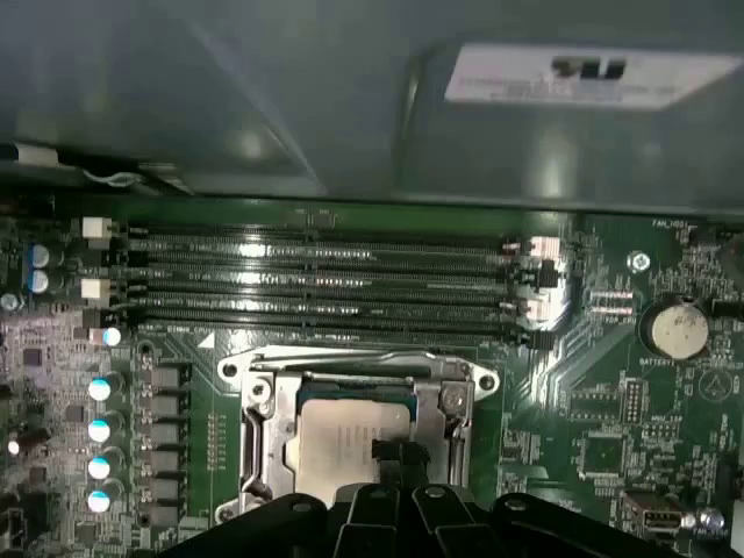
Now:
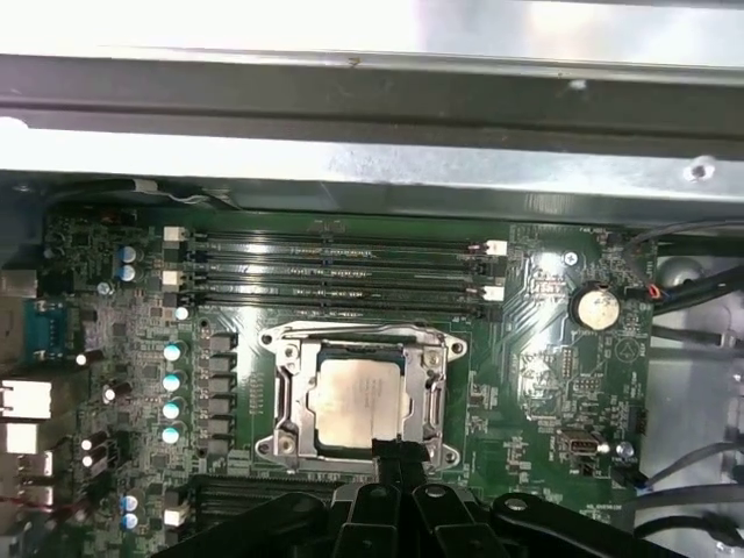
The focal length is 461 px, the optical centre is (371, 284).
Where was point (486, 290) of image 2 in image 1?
[529, 305]
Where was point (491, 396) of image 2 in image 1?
[531, 447]
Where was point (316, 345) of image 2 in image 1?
[296, 380]
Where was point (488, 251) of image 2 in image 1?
[533, 252]
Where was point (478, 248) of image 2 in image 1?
[518, 247]
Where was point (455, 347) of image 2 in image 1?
[483, 381]
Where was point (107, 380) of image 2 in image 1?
[16, 425]
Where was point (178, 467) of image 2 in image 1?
[113, 540]
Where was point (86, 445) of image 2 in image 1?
out of view
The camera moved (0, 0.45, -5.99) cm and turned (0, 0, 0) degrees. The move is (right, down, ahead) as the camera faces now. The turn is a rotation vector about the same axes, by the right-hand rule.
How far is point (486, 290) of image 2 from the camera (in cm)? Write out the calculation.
Match in image 1: (529, 305)
Lens distortion: small
Without the rotation = (529, 305) rotated by (0, 0, 0) degrees = (529, 305)
Shift in x = 529 - 486 = 43 px
Pixels from centre = 529 - 371 = 158 px
Depth = (focal length * move right - pixels from centre * move ahead) / shift = (461 * 0 - 158 * (-5.99)) / 43 = (0 - (-946.42)) / 43 = 946.42 / 43 = 22.0 cm
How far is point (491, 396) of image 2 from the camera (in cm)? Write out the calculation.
Match in image 1: (531, 447)
Lens distortion: small
Without the rotation = (531, 447) rotated by (0, 0, 0) degrees = (531, 447)
Shift in y = 447 - 396 = 51 px
Pixels from centre = 447 - 284 = 163 px
Depth = (focal length * move down - pixels from centre * move ahead) / shift = (461 * 0.45 - 163 * (-5.99)) / 51 = (207.45 - (-976.37)) / 51 = 1183.82 / 51 = 23.2 cm
